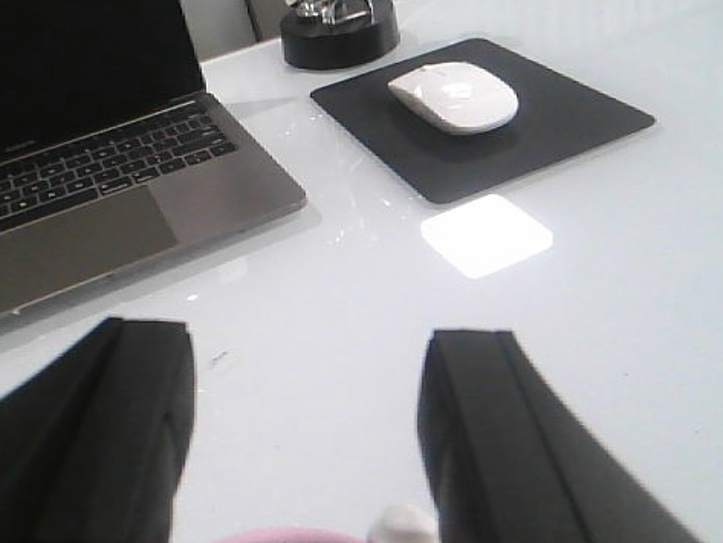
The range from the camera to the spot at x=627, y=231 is 16 in.
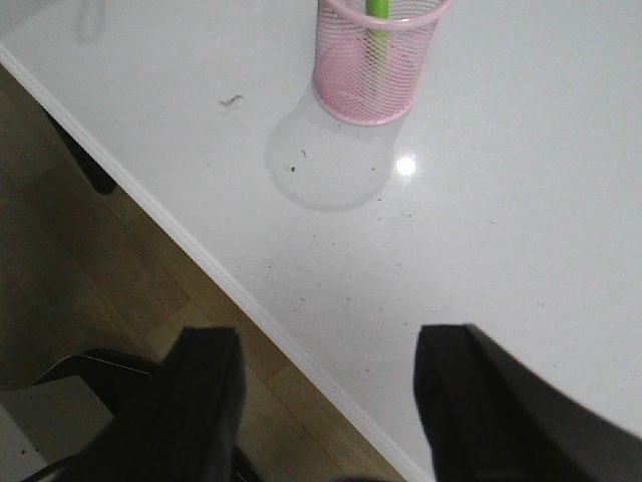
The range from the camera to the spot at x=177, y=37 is 16 in.
